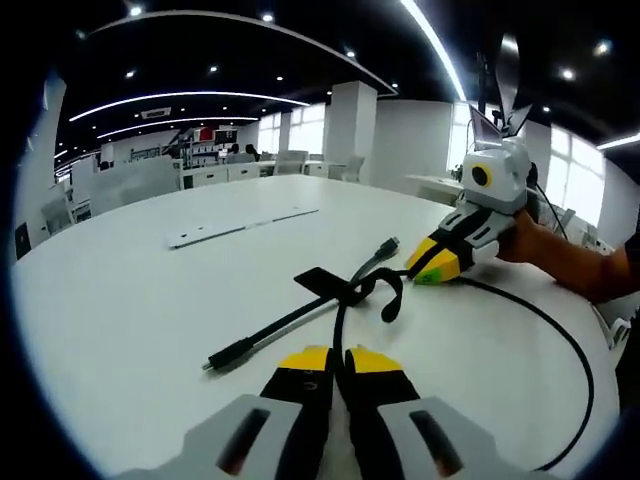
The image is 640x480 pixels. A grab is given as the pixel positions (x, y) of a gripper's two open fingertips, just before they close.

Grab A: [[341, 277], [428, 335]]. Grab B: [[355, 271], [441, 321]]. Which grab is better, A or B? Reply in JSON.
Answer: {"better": "A", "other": "slips"}

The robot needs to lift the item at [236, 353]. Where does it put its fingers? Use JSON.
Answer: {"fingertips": [[273, 308], [311, 335]]}

